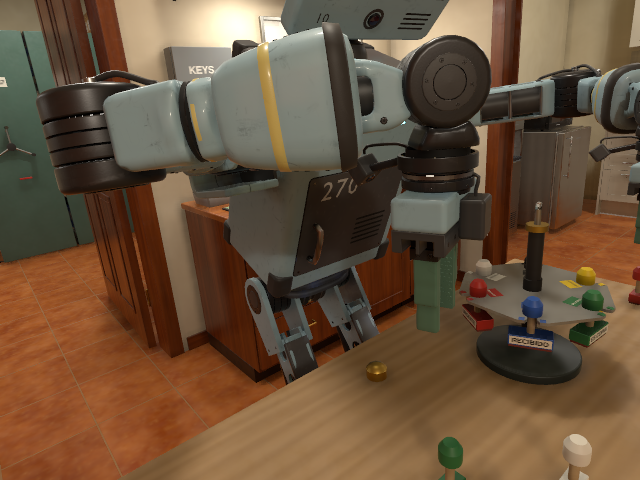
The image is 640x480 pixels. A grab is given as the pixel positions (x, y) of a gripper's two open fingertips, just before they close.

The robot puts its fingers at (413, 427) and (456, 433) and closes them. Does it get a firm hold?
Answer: No

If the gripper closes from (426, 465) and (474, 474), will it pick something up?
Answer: Yes

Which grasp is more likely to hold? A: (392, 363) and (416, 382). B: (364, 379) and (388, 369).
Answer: B

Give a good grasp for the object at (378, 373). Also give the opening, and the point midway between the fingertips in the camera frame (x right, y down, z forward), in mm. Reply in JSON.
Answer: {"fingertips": [[359, 378], [392, 371]], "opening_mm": 50, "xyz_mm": [80, 191, 608]}

